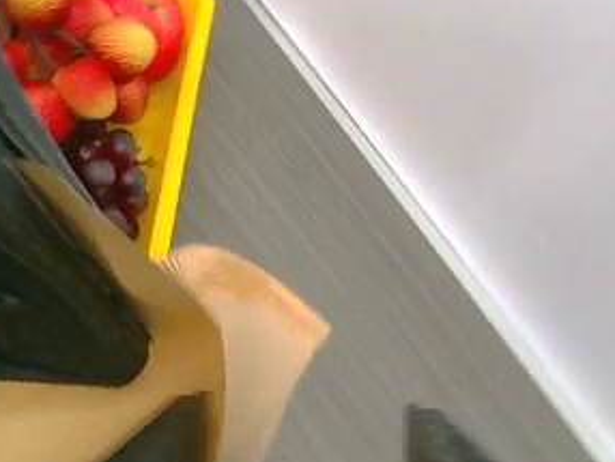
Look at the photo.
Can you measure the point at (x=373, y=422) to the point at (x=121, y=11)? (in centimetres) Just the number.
33.6
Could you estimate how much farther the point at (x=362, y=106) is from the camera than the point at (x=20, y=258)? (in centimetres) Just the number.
61.9
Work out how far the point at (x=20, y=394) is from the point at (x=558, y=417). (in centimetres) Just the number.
58.1
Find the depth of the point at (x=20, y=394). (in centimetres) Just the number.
17.6
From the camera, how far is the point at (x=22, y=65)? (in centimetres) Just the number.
53.6
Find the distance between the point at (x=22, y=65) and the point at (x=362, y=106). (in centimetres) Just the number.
31.4
